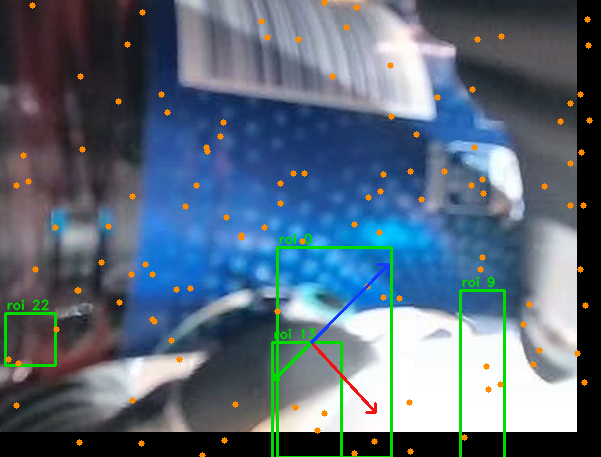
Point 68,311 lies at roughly 66 millimetres from the camera.
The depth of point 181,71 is 67 millimetres.
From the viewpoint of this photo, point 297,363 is 77 millimetres away.
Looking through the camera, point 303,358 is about 78 millimetres away.
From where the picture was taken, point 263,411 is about 76 millimetres away.
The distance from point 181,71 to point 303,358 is 46 millimetres.
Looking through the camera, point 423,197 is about 79 millimetres away.
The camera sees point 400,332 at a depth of 87 millimetres.
